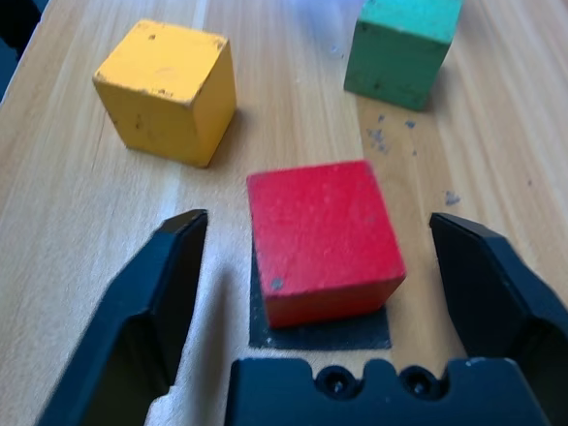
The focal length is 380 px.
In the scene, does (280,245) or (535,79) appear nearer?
(280,245)

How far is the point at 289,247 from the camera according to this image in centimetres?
11.3

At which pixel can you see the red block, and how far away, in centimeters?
(322, 230), 11.6 centimeters

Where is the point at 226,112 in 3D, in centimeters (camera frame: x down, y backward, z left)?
(-4.6, -17.7, 2.7)

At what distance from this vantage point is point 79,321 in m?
0.136

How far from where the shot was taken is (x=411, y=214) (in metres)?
0.161

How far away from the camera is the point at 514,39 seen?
0.719 ft

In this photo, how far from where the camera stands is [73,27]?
21.5cm

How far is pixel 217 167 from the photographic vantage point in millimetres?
172

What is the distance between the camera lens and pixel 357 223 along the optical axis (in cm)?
11.7

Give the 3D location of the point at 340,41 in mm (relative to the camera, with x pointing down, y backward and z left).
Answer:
(-98, -216, -32)

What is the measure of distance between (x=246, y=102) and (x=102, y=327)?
0.143 meters

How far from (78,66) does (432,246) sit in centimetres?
19.6

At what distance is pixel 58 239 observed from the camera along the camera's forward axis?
0.501 ft

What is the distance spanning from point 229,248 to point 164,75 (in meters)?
0.071

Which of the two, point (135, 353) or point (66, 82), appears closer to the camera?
point (135, 353)

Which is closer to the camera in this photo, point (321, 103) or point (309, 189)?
point (309, 189)

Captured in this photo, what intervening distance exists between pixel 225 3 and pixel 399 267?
0.197 metres
